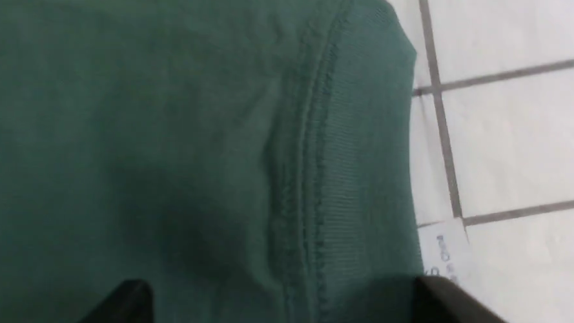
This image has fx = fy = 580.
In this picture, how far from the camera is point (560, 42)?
Roughly 182 millimeters from the viewpoint.

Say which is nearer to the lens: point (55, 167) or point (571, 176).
Point (55, 167), it seems.

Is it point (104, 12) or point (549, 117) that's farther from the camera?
Farther: point (549, 117)

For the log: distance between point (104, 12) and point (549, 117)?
Estimated: 132 millimeters.

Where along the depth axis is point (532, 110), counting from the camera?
Somewhere near 181 millimeters.

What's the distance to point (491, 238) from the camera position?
The camera is 180 millimeters from point (491, 238).

